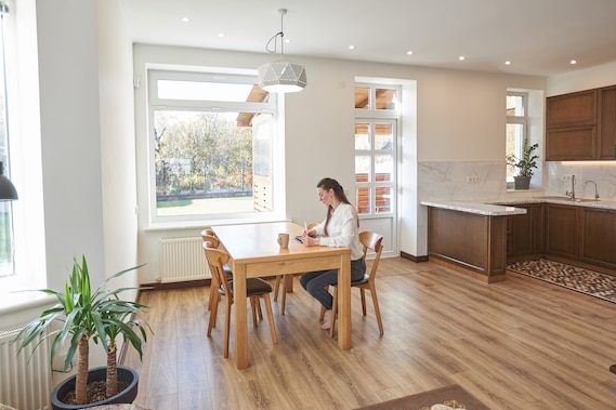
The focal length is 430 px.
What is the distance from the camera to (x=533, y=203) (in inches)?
251

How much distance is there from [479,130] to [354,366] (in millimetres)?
4811

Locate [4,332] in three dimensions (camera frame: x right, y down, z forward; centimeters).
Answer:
(-156, 66, 225)

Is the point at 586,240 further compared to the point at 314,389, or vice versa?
the point at 586,240

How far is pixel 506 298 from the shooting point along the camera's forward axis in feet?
15.3

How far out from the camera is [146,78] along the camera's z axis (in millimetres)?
5269

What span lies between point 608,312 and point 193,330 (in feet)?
13.0

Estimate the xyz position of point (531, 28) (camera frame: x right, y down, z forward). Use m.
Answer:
(2.37, -1.88, 4.57)

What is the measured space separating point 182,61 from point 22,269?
132 inches

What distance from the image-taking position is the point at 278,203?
591 centimetres

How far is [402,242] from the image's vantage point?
6736 millimetres

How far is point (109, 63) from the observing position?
314cm

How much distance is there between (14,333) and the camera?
2257mm

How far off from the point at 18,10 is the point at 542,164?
7.18 meters

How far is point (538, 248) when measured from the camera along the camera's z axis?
6.45 m

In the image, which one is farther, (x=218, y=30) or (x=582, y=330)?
(x=218, y=30)

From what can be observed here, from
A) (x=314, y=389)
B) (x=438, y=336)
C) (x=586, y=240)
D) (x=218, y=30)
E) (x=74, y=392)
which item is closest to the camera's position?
(x=74, y=392)

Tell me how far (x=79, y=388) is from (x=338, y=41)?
14.1 feet

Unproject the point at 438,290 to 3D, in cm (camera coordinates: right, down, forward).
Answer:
(153, 100, 500)

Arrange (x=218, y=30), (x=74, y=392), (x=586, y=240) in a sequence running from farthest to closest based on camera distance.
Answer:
(x=586, y=240) > (x=218, y=30) > (x=74, y=392)

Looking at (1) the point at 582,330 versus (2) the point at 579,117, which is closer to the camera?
(1) the point at 582,330

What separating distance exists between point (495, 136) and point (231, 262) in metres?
5.20

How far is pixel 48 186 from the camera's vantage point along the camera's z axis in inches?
100
